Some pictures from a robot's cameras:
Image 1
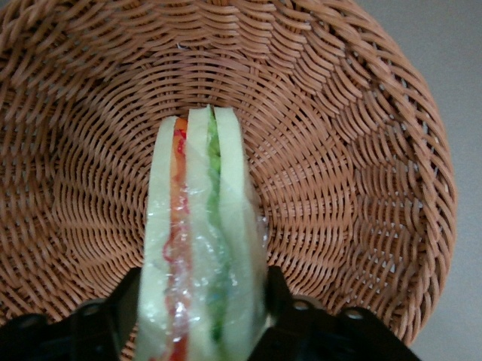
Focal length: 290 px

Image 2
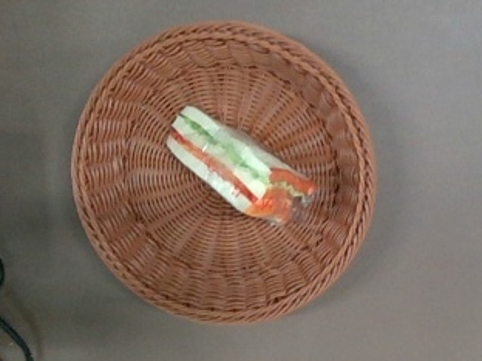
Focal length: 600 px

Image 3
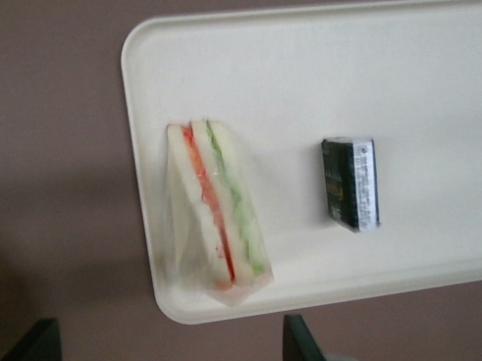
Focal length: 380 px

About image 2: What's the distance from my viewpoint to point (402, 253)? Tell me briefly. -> I'd estimate 24.5 inches.
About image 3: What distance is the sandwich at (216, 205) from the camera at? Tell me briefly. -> Around 11.4 inches.
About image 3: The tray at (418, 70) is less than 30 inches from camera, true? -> yes
